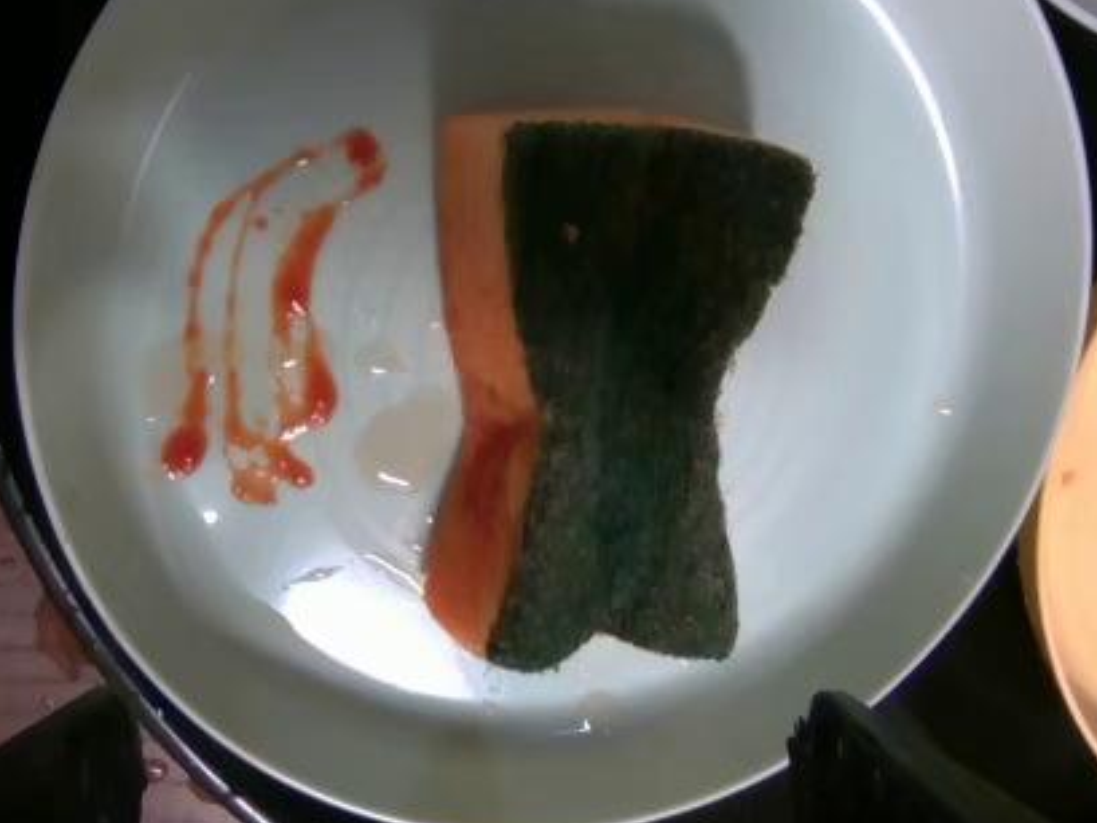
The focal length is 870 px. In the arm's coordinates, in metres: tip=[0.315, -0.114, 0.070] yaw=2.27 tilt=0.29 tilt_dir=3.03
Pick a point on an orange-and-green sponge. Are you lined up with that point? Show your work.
Orange-and-green sponge: pixel (610, 387)
Spot straight below the gripper: (379, 503)
Offset right in the image: about 0.032 m
Offset up in the image: about 0.029 m
Image right, in the arm's axes = (cos(yaw), sin(yaw)) = (cos(2.27), sin(2.27)) = (-0.644, 0.765)
Image up, in the arm's axes = (-sin(yaw), cos(yaw)) = (-0.765, -0.644)
Move = offset right * image right + offset up * image up = 0.032 * (-0.644, 0.765) + 0.029 * (-0.765, -0.644) = (-0.043, 0.006) m
Target = tip + move = (0.315, -0.114) + (-0.043, 0.006) = (0.272, -0.108) m
Length of the move = sqrt((-0.043)^2 + 0.006^2) = 0.043 m
Lined up (within 0.02 m)? 0.043 >= 0.02, so no
